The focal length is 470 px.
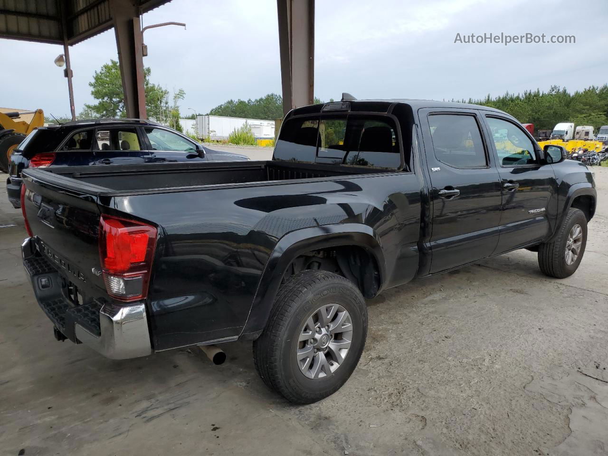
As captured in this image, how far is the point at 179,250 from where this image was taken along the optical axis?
2.14 metres

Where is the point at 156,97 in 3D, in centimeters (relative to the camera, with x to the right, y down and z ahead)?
(-2244, -1984, 7075)

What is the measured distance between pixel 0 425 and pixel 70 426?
38 cm

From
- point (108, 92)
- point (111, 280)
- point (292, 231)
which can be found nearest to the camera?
point (111, 280)

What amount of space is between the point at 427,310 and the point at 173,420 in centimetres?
245

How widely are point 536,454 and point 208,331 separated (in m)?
1.74

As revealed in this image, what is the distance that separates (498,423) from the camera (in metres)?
2.56

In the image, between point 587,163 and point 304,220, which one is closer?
point 304,220

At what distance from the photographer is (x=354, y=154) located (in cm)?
368

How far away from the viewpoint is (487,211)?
3.81 m

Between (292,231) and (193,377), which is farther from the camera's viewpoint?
(193,377)

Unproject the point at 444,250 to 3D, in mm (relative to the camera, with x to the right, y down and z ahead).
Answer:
(1058, 166, 3516)

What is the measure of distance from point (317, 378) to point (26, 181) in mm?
2253

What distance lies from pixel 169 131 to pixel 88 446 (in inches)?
266

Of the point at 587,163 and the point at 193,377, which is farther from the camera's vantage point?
the point at 587,163

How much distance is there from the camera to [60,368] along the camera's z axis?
10.3 ft

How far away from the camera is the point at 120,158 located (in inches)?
302

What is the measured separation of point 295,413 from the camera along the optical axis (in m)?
2.68

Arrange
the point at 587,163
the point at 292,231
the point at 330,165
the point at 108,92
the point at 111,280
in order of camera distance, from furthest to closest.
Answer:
1. the point at 108,92
2. the point at 587,163
3. the point at 330,165
4. the point at 292,231
5. the point at 111,280

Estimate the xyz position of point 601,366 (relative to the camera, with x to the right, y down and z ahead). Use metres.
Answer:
(2.03, 0.95, 3.19)

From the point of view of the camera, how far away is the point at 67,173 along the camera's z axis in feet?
10.9

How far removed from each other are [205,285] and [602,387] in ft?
8.37

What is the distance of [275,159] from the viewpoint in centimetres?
438
